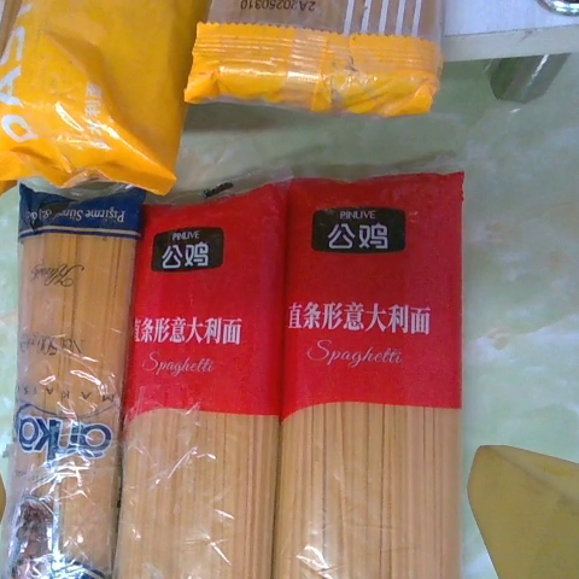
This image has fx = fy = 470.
My fingers reach the red pack near x=374, y=246 once I move 6.2 centimeters to the right, 0.4 centimeters up and 12.4 centimeters forward.
